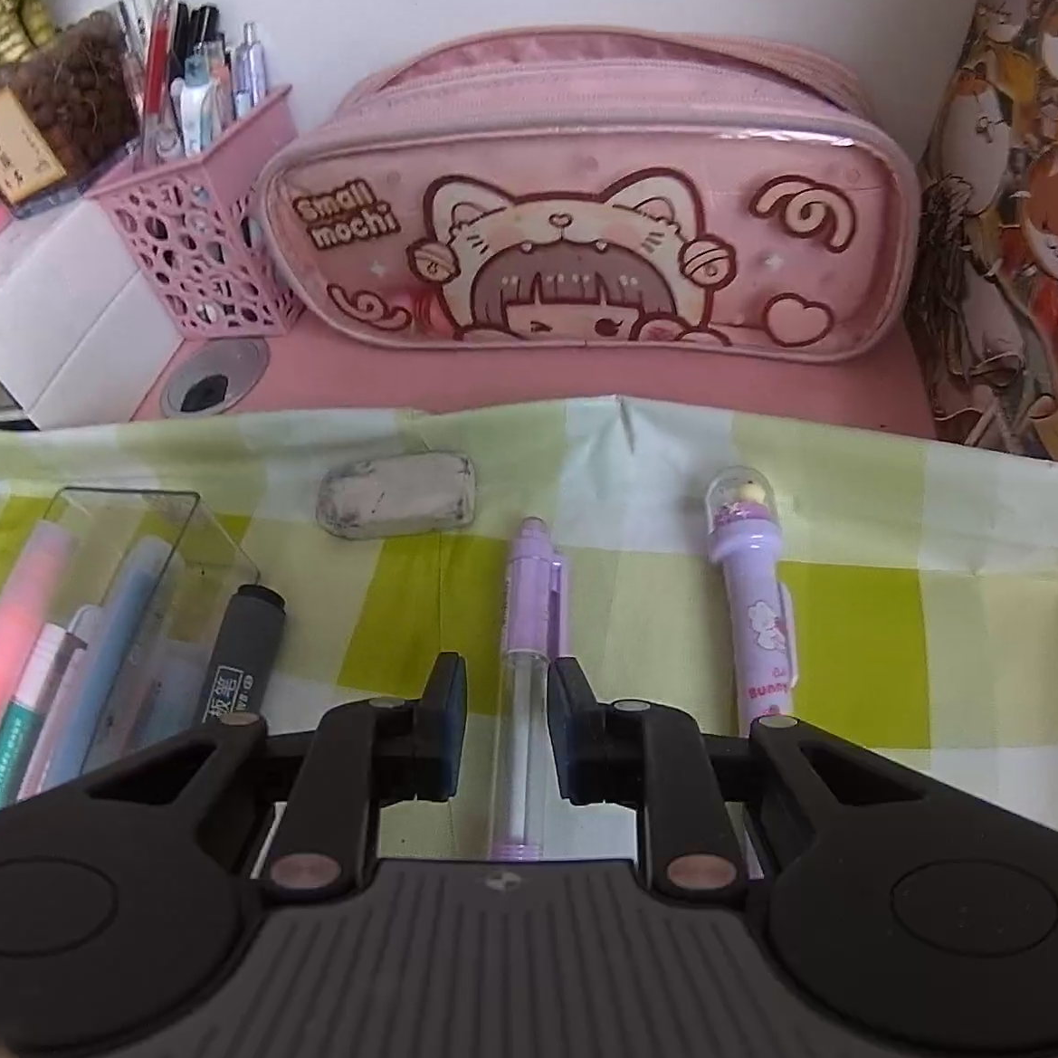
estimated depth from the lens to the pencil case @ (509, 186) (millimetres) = 187
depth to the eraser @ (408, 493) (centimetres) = 21
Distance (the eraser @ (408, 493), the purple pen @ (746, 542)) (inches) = 4
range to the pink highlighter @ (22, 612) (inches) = 7
